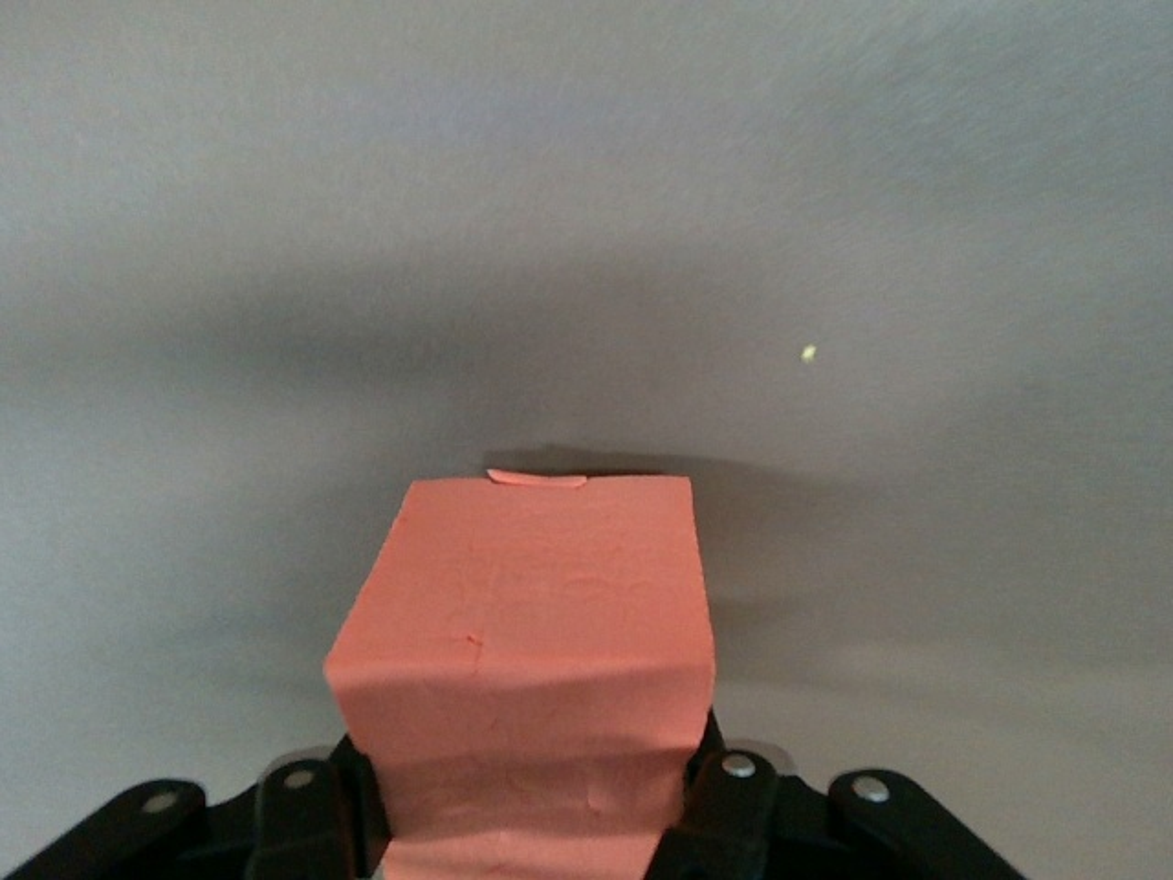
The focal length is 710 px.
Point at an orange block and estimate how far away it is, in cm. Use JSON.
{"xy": [519, 664], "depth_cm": 11.8}
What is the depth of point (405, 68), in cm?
14.5
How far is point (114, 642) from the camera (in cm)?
22.3
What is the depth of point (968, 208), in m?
0.138
